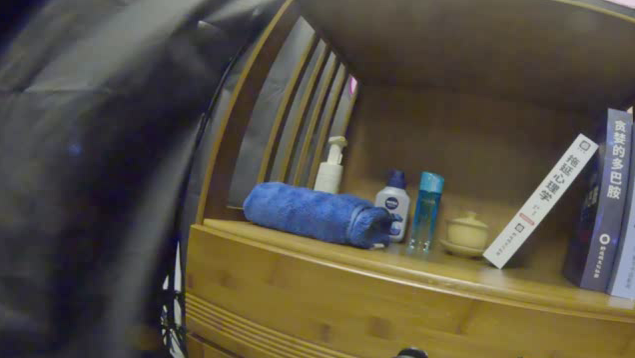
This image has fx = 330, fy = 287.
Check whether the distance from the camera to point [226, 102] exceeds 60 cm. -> yes
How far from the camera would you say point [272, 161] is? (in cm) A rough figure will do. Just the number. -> 47
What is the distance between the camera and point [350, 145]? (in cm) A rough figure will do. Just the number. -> 68
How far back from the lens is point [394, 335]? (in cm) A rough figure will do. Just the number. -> 23
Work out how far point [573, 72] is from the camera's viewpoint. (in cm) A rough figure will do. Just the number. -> 38
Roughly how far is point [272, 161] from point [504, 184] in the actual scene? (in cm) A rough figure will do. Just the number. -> 41
